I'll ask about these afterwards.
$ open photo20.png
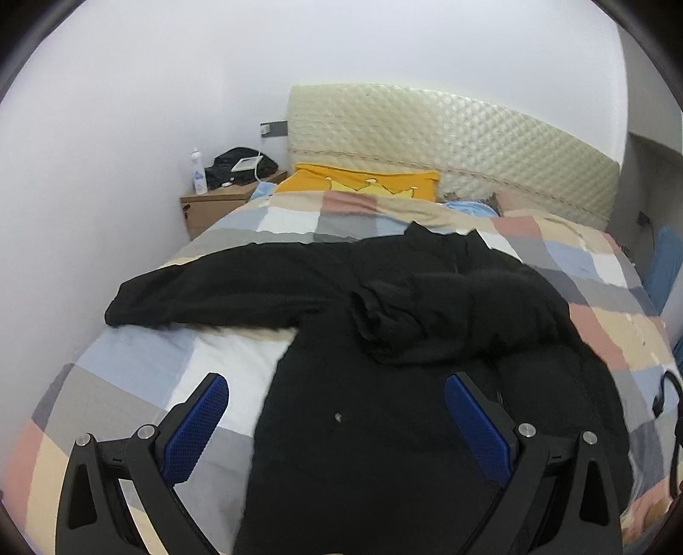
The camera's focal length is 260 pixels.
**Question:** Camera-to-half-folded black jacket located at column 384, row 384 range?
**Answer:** 30.6 cm

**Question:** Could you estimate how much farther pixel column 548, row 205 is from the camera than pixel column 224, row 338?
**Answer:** 48.8 cm

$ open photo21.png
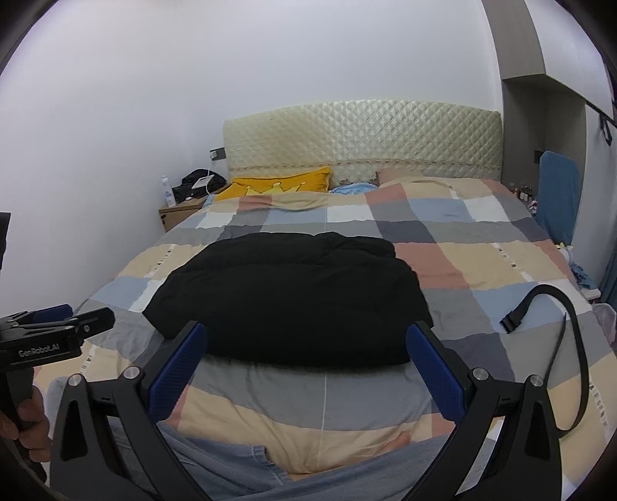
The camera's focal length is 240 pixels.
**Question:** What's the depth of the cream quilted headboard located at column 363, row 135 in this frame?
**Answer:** 118.0 cm

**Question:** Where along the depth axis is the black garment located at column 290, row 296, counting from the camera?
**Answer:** 37.7 cm

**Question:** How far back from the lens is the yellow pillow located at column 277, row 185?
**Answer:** 122.2 cm

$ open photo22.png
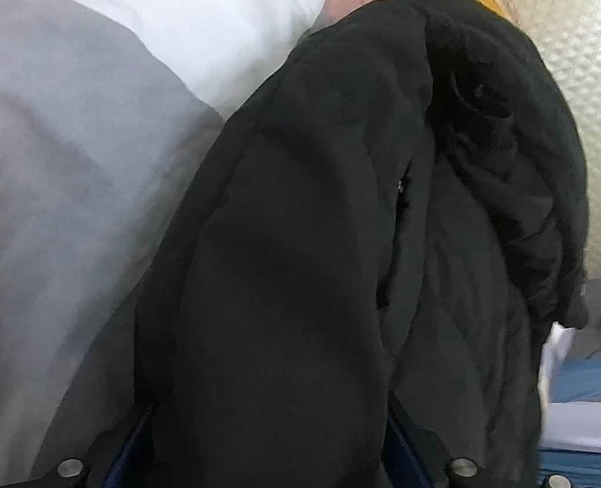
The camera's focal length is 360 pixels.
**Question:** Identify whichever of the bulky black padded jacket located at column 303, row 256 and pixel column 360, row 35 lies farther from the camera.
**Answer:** pixel column 360, row 35

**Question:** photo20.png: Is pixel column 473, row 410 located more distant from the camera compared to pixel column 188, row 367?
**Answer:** no

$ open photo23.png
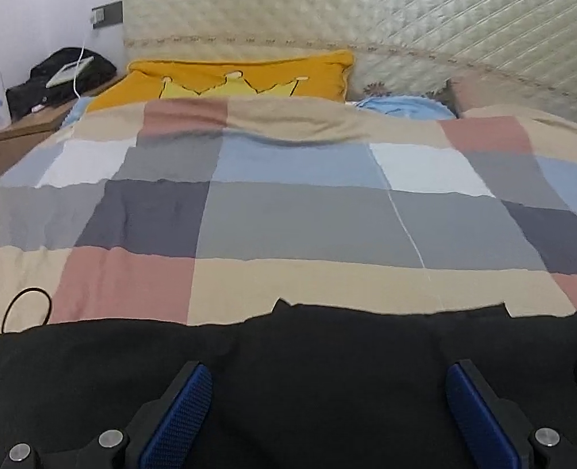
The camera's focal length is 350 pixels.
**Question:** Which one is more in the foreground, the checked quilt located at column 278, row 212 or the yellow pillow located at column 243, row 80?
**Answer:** the checked quilt

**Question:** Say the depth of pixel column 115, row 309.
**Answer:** 33.5 cm

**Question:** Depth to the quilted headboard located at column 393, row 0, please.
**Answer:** 76.4 cm

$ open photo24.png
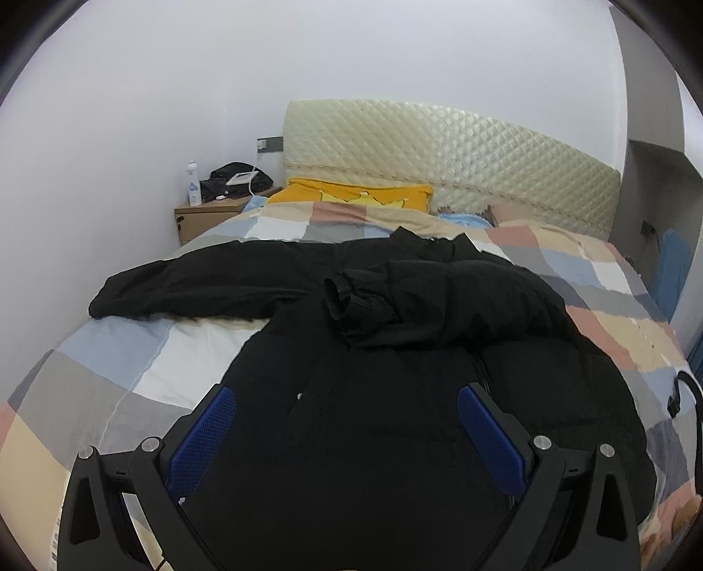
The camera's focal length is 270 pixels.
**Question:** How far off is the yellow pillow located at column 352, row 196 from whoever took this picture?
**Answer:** 93.7 cm

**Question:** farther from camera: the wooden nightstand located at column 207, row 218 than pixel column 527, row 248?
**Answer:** yes

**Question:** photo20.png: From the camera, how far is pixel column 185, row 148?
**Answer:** 98.3 cm

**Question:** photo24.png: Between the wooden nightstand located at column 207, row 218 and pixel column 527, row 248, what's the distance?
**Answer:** 130.0 cm

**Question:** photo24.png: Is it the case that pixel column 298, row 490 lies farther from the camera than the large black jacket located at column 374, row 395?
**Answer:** no

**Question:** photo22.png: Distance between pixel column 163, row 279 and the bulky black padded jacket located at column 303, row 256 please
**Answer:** 3.8 cm

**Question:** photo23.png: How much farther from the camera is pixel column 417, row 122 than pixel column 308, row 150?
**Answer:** 10.0 cm

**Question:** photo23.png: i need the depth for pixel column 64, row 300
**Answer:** 33.6 cm

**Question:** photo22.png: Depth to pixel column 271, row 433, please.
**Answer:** 7.3 cm

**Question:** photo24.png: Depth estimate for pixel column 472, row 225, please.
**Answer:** 92.0 cm

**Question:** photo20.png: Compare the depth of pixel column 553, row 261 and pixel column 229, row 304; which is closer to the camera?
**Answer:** pixel column 229, row 304

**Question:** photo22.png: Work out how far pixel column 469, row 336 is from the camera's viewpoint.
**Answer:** 19.8 cm

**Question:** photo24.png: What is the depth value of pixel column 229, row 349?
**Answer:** 36.0 cm

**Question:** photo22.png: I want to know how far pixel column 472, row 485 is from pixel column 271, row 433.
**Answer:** 4.9 cm

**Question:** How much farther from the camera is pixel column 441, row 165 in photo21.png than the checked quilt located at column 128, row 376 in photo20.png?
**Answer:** 78.7 cm

